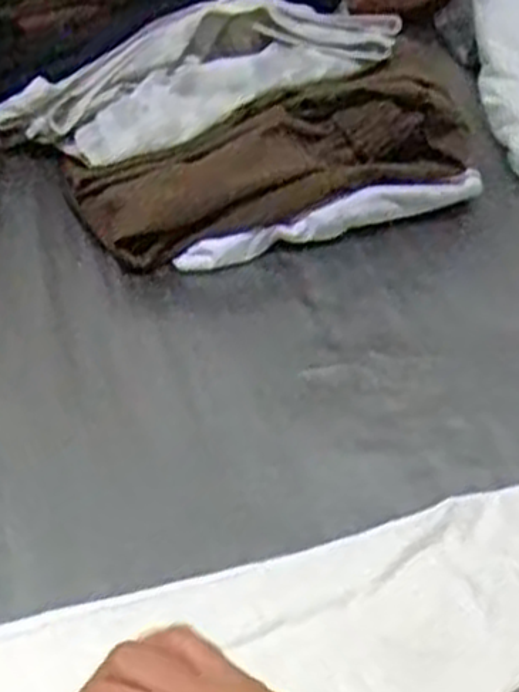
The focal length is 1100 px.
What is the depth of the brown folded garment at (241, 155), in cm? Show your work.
Edge pixels: (81, 225), (458, 111)
Physical size ≈ 27.8 cm
Size in pixels = sqrt((458 - 81)^2 + (225 - 111)^2) = 394 px
Distance from the camera = focal length * physical size / size in pixels = 1100 * 27.8 / 394 = 77.6 cm
